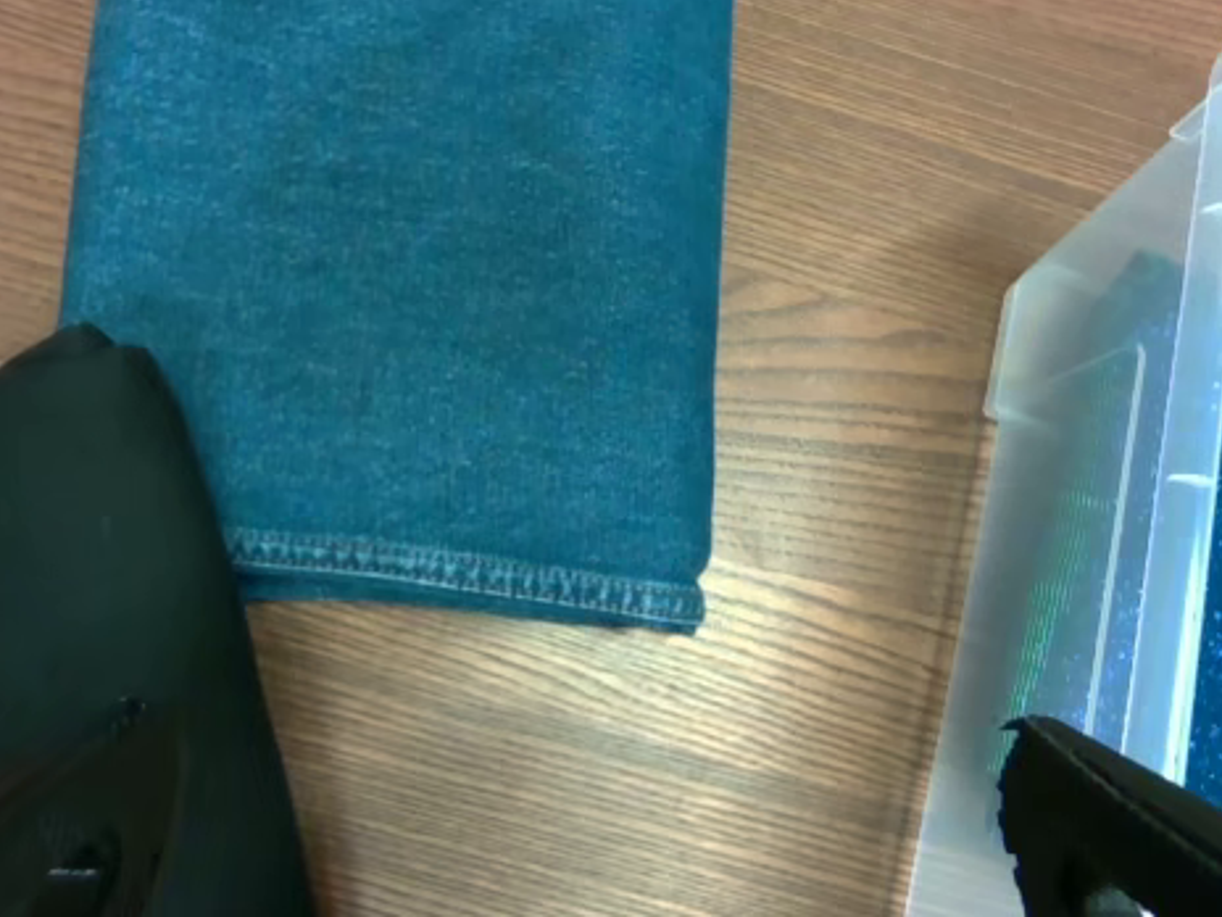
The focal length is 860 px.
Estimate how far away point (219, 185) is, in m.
0.289
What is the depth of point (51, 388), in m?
0.229
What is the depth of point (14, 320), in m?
0.314
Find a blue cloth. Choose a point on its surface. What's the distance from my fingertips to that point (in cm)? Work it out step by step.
Where the fingertips would meet: at (579, 747), depth ≈ 9.5 cm
Blue cloth: at (401, 175), depth ≈ 29.0 cm
Forward = object depth - fingertip depth = 29.0 - 9.5 = 19.5 cm
Right of the fingertips ≈ -6.2 cm
Down from the fingertips ≈ -12.5 cm
Straight-line distance = √(forward² + right² + down²) = √(19.5² + (-6.2)² + (-12.5)²) = 24.0 cm
